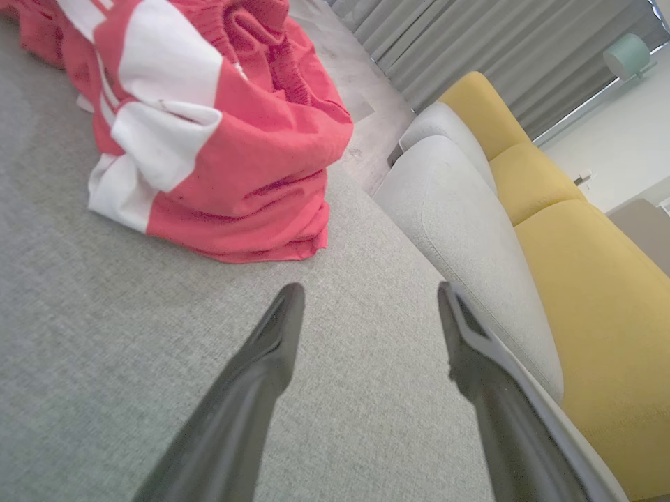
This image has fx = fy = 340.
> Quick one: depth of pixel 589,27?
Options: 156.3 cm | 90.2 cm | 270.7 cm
270.7 cm
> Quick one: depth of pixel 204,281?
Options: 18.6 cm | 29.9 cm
18.6 cm
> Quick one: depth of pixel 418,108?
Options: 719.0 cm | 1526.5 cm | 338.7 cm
338.7 cm
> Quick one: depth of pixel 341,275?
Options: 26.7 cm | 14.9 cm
26.7 cm
